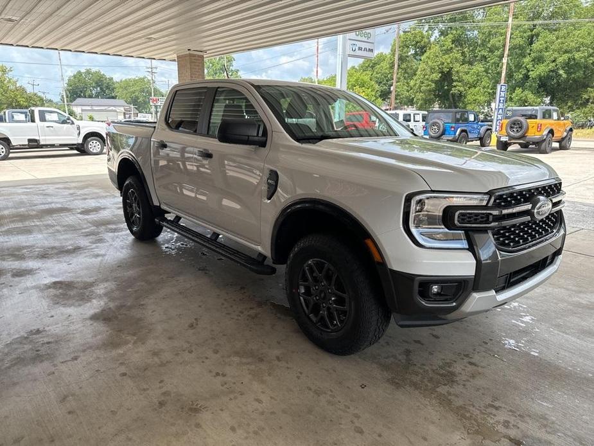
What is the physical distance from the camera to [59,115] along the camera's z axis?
15.6m

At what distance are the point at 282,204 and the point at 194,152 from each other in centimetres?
132

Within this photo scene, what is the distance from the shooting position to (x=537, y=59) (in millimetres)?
31594

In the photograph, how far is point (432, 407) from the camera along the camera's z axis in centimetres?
226

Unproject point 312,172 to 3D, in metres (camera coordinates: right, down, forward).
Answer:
(0.10, -0.33, 2.61)

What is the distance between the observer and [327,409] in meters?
2.23

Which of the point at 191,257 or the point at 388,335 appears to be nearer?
the point at 388,335

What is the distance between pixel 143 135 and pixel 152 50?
1035 centimetres

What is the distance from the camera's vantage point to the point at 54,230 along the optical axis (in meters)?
5.66

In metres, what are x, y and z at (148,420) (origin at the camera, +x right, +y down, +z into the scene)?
(-0.78, 1.03, 2.11)

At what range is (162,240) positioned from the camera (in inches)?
206

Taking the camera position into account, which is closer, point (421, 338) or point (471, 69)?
point (421, 338)

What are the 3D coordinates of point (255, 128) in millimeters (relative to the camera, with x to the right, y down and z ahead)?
(-289, -661, 2836)

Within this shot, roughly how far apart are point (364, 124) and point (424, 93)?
3853 cm

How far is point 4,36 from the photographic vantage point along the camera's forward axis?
1098 centimetres

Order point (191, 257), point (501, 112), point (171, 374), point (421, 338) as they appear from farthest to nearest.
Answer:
point (501, 112) > point (191, 257) > point (421, 338) > point (171, 374)

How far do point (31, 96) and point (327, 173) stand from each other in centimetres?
5172

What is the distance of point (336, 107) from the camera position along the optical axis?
359 centimetres

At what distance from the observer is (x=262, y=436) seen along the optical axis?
2031 mm

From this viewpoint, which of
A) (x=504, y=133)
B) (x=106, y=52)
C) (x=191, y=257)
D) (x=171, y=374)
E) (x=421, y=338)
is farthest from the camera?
(x=504, y=133)

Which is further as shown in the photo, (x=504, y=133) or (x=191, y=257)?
(x=504, y=133)

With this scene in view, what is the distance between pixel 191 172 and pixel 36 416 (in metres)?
2.29

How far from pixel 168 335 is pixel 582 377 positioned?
2.76 metres
